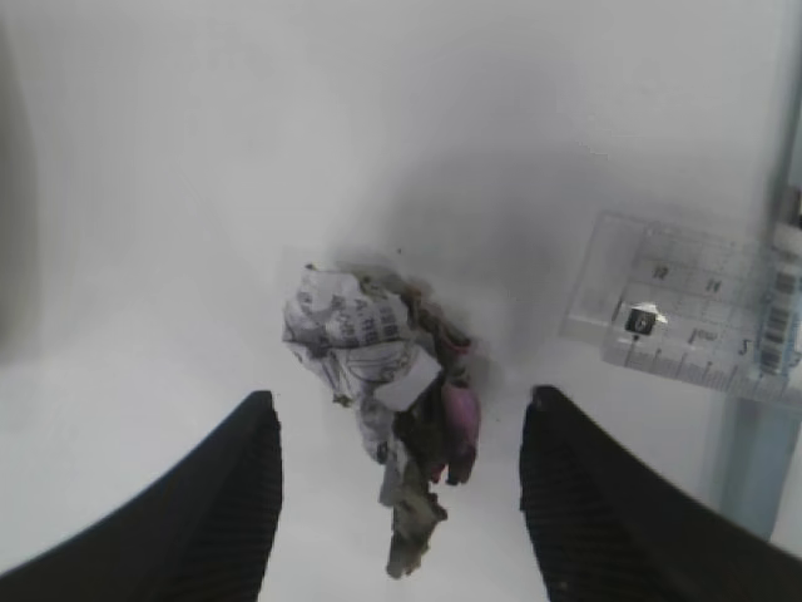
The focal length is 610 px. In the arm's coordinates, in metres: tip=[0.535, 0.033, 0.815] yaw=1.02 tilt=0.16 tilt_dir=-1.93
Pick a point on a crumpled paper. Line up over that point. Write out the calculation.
Crumpled paper: at (382, 395)
Going straight down, the gripper lands at: (397, 406)
Error right in the picture ≈ -0.003 m
Error up in the picture ≈ 0.004 m
Picture right, in the arm's axes = (cos(yaw), sin(yaw)) = (cos(1.02), sin(1.02)) = (0.523, 0.852)
Picture up, in the arm's axes = (-sin(yaw), cos(yaw)) = (-0.852, 0.523)
Move = error right × picture right + error up × picture up = -0.003 × (0.523, 0.852) + 0.004 × (-0.852, 0.523) = (-0.005, 0.000) m
New position = tip + move = (0.535, 0.033) + (-0.005, 0.000) = (0.530, 0.033) m
Distance to move = √((-0.005)² + 0.000²) = 0.005 m
Lined up before moving (within 0.02 m)? 0.005 < 0.02, so yes
